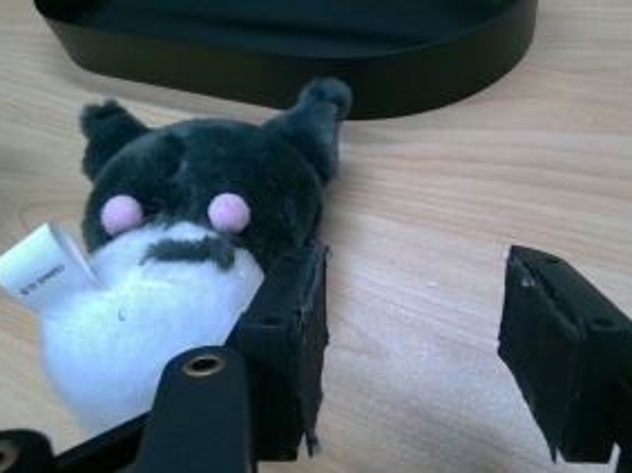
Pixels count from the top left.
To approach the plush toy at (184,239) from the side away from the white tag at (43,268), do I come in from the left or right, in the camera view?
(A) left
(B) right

(B) right

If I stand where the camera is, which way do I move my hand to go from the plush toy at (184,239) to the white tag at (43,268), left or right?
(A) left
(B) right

(A) left

